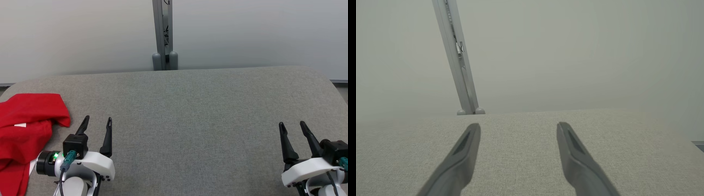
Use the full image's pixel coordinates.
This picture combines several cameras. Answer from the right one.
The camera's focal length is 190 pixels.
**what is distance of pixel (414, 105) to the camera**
76.2 cm.

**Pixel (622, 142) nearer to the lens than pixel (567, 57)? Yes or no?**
Yes.

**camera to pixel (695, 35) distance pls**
61.7 cm.

